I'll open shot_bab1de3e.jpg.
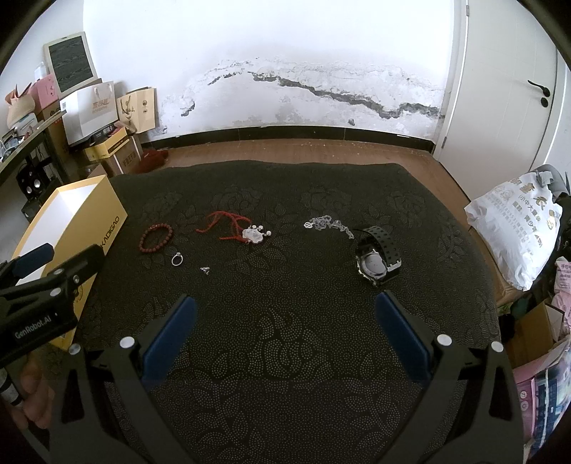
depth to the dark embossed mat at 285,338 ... 9 in.
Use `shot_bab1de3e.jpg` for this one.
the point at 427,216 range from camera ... 14 in.
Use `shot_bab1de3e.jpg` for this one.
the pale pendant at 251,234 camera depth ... 13 in.
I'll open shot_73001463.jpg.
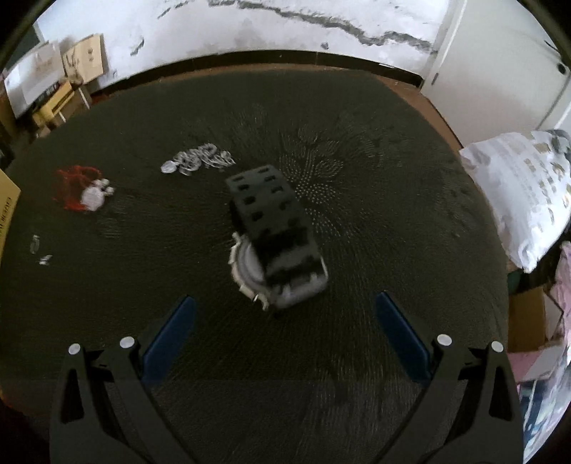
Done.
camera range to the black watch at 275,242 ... 3 in.
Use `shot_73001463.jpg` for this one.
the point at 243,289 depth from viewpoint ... 4 in.
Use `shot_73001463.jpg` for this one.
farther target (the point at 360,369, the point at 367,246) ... The point at 367,246.
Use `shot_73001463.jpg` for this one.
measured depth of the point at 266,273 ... 3 in.
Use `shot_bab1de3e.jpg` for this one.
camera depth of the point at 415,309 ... 10 in.
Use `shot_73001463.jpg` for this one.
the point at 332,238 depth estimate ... 6 in.
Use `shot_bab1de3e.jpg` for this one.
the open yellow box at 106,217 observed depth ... 12 in.
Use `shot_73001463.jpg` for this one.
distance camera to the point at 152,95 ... 8 in.
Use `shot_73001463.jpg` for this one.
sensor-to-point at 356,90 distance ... 9 in.
